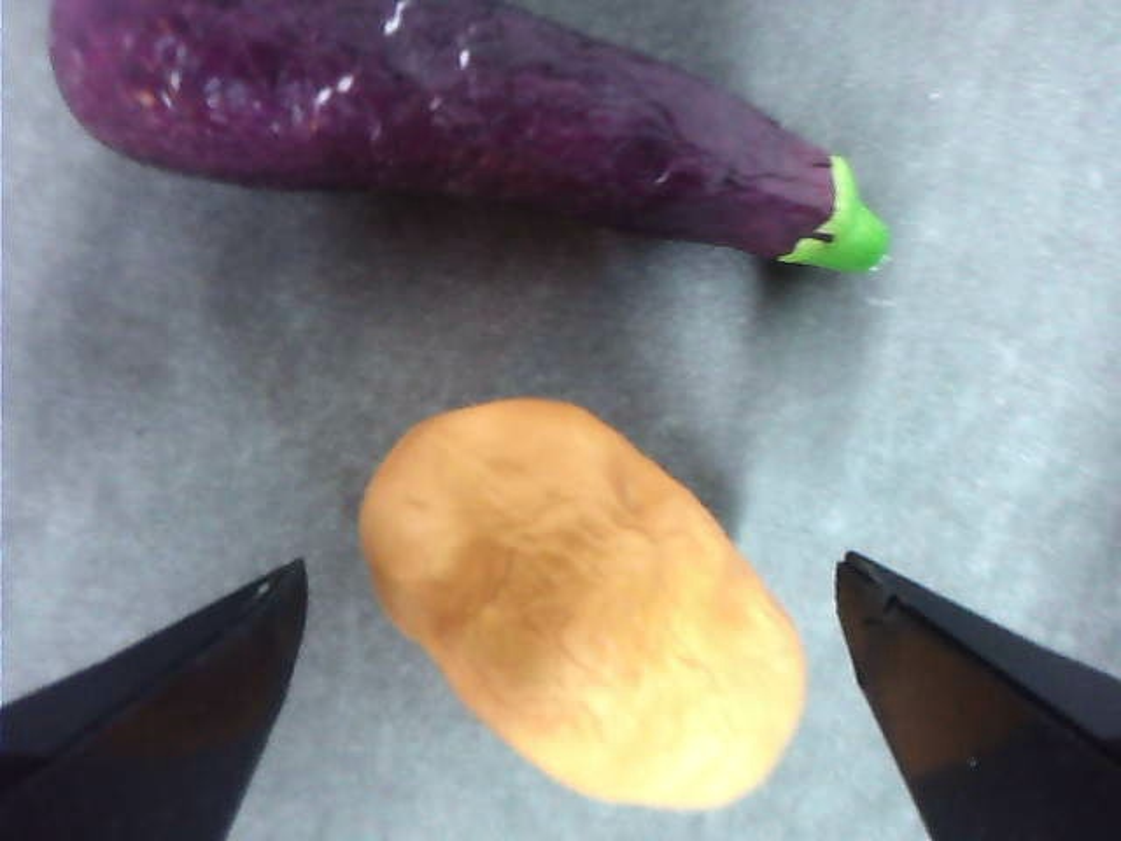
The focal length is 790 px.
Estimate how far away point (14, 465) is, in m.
0.151
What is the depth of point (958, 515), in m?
0.226
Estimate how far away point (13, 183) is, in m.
0.148
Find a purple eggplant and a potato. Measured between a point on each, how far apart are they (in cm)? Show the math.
Purple eggplant: pixel (437, 116), depth ≈ 13.6 cm
Potato: pixel (587, 607), depth ≈ 13.1 cm
Difference in the image plane ≈ 8.7 cm
Depth difference = 13.6 − 13.1 = 0.5 cm
Straight-line distance = √(difference in the image plane² + depth difference²) = √(8.7² + 0.5²) = 8.7 cm
